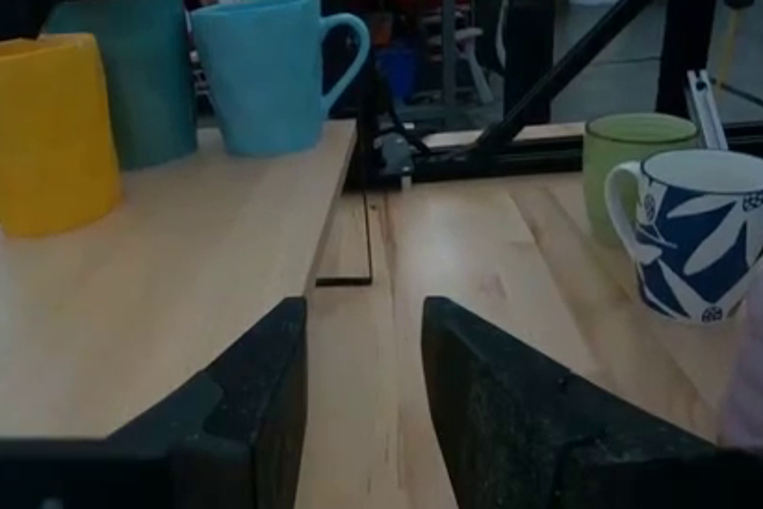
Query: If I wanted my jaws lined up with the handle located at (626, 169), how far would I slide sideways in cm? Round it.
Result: 22 cm to the right
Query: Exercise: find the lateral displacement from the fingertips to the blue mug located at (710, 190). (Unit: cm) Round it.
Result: 24 cm to the right
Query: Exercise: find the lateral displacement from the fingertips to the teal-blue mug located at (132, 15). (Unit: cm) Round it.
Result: 13 cm to the left
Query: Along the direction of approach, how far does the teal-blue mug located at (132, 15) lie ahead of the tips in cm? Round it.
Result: 30 cm
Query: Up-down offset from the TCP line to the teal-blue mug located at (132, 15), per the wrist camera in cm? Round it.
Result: 5 cm up
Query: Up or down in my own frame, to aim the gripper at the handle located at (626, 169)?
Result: down
